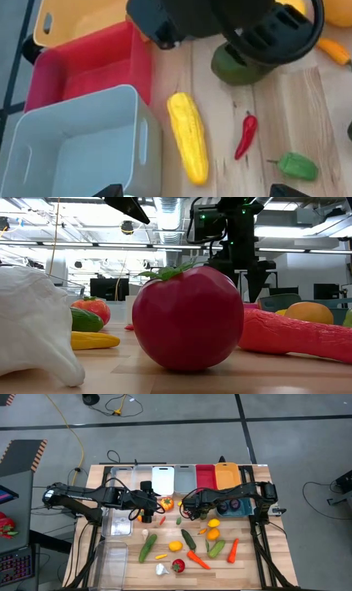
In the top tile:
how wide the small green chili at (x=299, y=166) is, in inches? roughly 1.0 in
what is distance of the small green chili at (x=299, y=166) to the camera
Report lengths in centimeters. roughly 31.5 cm
